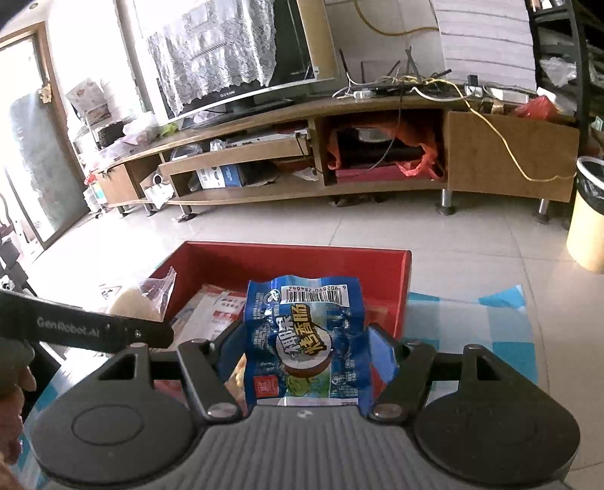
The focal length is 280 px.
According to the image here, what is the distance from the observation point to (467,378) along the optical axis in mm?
63

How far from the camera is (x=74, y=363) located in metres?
0.293

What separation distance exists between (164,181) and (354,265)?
126.1 cm

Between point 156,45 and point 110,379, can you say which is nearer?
point 110,379

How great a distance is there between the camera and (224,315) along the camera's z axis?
283 mm

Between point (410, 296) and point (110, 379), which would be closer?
point (110, 379)

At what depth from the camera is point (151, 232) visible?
4.192 ft

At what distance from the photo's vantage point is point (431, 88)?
26.59 inches

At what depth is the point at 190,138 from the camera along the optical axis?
2.894 ft

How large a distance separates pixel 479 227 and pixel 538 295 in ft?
1.016

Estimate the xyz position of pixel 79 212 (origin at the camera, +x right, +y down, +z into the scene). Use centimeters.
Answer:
(-218.2, -49.4, 206.6)

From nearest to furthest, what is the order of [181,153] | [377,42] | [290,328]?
[290,328] < [377,42] < [181,153]

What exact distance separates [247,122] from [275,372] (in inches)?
35.36

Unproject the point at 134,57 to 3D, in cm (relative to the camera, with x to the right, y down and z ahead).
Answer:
(-99.7, -120.8, 109.1)

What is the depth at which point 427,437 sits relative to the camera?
0.045m

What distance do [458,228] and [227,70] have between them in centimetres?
102.3

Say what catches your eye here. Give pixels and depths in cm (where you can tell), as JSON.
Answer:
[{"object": "red box", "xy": [400, 290]}, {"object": "blue sausage pack", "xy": [306, 339], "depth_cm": 12.9}, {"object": "cake", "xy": [136, 302], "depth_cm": 17.9}]

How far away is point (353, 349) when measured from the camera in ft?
0.419
